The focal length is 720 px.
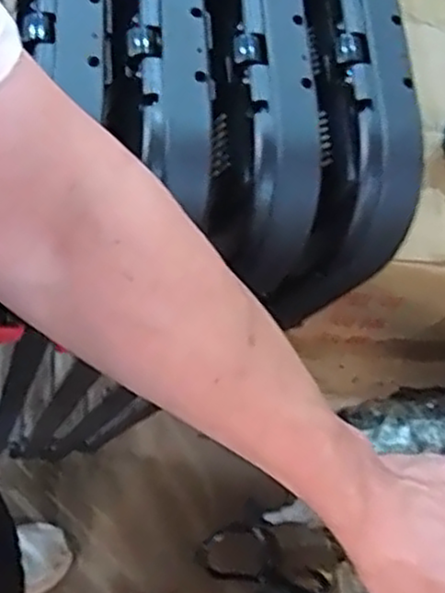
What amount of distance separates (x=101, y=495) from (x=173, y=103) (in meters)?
1.04

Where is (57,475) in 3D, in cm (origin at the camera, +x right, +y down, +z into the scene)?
(-30.0, 32.2, 134.3)

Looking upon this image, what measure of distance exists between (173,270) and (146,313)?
0.087 ft

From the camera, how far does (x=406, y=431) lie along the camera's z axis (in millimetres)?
553

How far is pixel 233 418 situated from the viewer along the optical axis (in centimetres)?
40.0

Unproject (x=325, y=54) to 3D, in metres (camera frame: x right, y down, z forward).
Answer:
(0.069, -0.162, 0.469)

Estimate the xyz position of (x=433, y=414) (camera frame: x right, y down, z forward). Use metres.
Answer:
(0.161, 0.089, 0.563)

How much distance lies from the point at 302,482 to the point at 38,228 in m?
0.22

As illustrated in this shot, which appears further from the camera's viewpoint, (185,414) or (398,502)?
(398,502)

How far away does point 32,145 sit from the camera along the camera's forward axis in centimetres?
31.2

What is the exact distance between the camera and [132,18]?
0.45 metres

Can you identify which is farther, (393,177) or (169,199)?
(393,177)

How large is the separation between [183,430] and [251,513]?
184 mm

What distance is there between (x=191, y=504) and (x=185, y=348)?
39.79 inches

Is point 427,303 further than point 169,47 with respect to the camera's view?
Yes

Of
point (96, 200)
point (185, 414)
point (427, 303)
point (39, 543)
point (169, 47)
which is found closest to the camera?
point (96, 200)

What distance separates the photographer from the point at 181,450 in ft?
4.38

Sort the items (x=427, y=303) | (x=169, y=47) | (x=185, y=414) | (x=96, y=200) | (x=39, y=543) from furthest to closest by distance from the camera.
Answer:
(x=39, y=543), (x=427, y=303), (x=169, y=47), (x=185, y=414), (x=96, y=200)

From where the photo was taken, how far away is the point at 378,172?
445mm

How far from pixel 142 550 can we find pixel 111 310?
105.4 centimetres

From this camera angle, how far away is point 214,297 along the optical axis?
1.253 ft

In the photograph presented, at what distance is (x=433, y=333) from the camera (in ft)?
2.15

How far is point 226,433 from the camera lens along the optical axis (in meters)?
0.41
